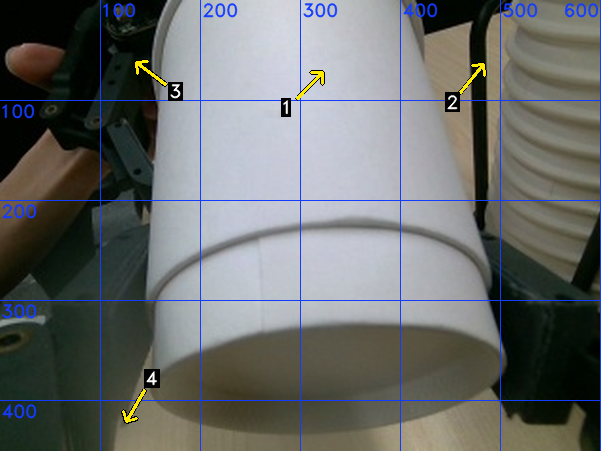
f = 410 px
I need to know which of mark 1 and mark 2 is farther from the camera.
mark 2

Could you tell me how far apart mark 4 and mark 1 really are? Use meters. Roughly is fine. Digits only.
0.19

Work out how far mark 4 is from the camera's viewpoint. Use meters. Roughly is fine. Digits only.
0.19

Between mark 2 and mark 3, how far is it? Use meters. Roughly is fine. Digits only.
0.15

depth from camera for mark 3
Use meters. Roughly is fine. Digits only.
0.18

